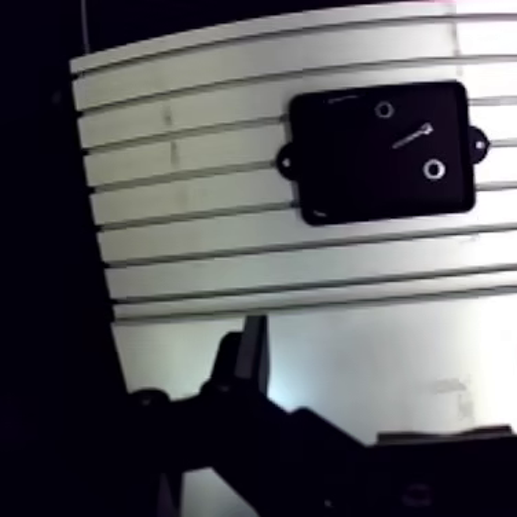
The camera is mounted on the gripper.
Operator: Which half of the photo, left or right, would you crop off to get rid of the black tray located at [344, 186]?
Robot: Right.
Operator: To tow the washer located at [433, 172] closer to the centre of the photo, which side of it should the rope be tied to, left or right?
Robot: Left.
